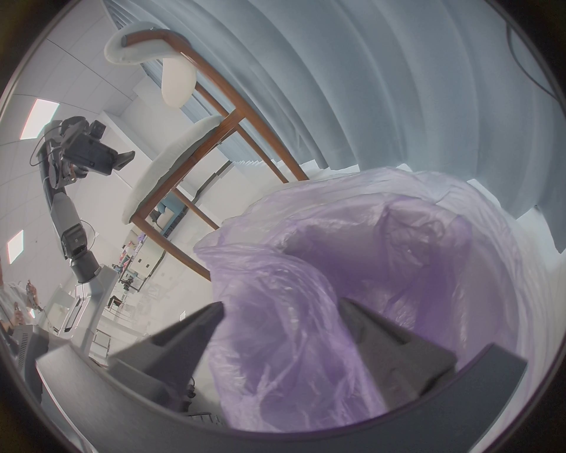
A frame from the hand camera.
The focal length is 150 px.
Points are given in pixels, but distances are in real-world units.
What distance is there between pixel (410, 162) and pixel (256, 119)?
0.432 m
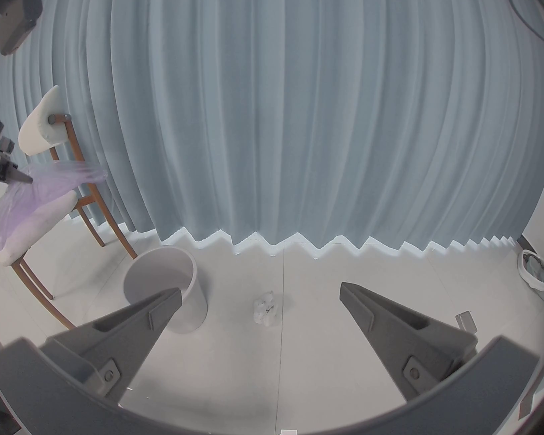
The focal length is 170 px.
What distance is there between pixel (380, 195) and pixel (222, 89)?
0.634 m
